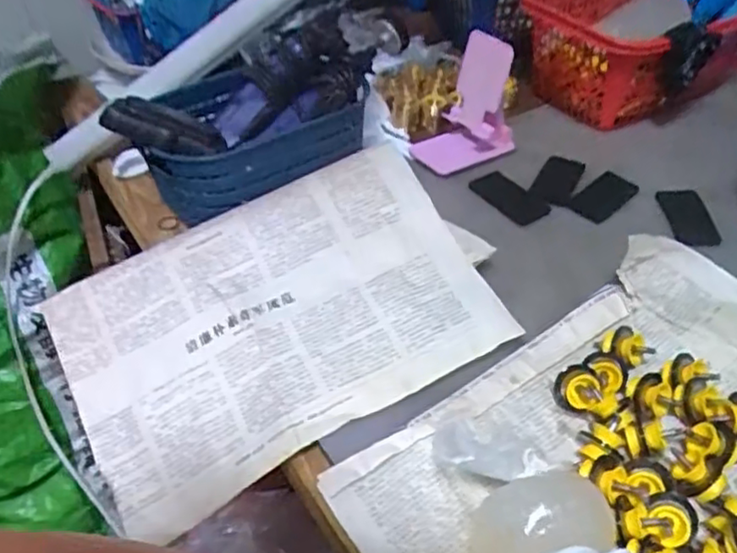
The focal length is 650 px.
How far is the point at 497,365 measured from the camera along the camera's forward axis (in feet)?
1.631

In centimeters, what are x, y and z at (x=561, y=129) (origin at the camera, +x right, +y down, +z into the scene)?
(22.4, -16.9, 74.9)

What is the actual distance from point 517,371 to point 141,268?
0.319 m

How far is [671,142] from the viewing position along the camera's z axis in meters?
0.728

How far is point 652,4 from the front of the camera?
839 mm

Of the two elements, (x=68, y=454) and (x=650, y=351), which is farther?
(x=68, y=454)

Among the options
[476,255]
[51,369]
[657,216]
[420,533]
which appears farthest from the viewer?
[51,369]

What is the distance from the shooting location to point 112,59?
0.837 m

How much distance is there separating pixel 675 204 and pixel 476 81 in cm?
24.8

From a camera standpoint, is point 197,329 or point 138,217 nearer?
point 197,329

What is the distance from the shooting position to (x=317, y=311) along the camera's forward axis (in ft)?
1.724

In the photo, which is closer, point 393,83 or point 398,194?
point 398,194

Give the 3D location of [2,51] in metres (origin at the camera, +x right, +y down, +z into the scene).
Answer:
(-0.392, -0.242, 0.728)

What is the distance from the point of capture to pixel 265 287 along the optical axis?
0.538 m

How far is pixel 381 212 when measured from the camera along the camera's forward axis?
567 mm

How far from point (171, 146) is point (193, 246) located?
0.088 m

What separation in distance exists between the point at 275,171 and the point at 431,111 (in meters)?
0.253

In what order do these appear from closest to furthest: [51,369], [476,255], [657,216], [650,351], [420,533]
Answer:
[420,533] → [650,351] → [476,255] → [657,216] → [51,369]

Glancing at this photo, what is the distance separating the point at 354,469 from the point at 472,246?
0.724 feet

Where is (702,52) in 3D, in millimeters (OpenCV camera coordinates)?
(374, -249, 717)

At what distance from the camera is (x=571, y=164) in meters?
0.703

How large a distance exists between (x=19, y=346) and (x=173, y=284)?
32.1 cm

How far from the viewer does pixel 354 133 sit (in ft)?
2.073
